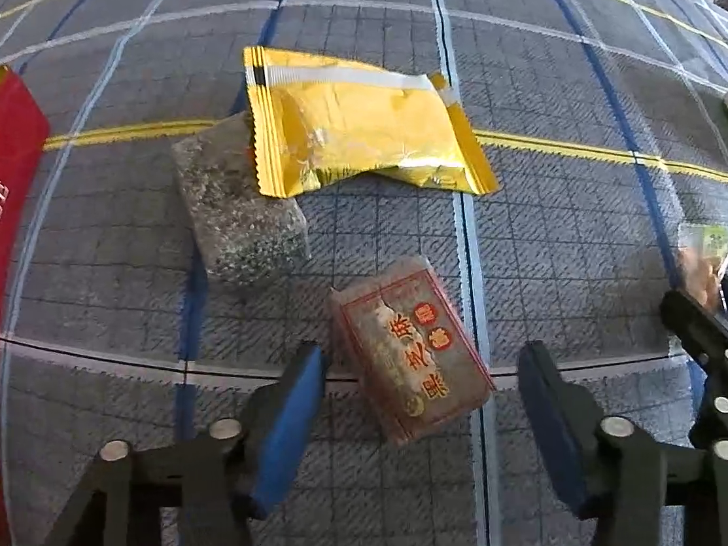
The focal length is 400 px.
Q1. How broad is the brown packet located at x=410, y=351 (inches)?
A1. about 1.4 inches

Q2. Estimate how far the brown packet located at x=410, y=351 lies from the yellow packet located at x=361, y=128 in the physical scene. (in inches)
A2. about 3.2 inches

